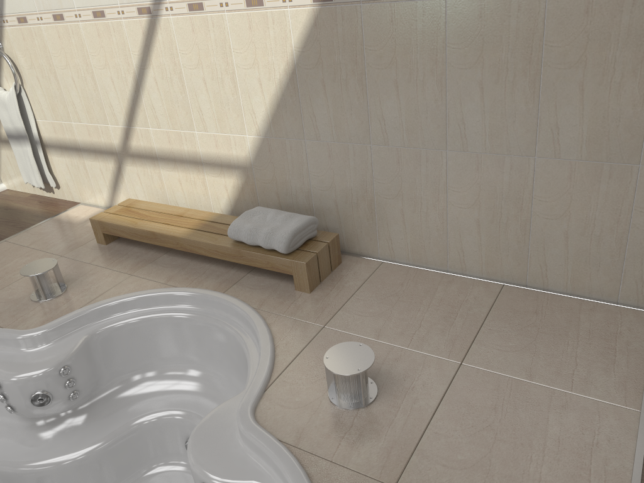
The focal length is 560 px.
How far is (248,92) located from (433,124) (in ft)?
2.68

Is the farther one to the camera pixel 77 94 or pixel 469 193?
pixel 77 94

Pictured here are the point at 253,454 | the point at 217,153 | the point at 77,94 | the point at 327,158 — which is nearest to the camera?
the point at 253,454

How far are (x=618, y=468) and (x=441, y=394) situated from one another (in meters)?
0.47

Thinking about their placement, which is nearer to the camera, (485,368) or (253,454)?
(253,454)

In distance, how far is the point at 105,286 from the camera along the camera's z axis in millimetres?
2417

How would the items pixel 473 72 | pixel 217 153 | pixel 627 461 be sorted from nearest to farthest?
pixel 627 461, pixel 473 72, pixel 217 153

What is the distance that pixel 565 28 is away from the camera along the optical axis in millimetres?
1629

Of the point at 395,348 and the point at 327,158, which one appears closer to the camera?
the point at 395,348

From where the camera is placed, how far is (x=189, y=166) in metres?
2.73

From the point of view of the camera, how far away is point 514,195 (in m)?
1.94

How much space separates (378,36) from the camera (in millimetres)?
1932

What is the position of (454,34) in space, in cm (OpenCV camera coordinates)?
(43, -67, 180)

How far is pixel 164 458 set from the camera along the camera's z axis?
2.31 meters

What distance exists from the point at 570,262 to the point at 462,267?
1.30ft

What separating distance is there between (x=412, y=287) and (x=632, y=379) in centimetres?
80

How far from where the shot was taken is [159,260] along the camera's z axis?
8.48 ft

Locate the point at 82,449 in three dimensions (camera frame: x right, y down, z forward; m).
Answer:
(-0.91, 0.79, 2.13)

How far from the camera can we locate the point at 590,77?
5.42 feet

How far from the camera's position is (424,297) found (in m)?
2.08

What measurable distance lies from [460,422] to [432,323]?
0.46 meters

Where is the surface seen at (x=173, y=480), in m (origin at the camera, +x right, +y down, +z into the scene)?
(-0.60, 0.96, 2.25)

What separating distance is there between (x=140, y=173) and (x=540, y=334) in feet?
6.96
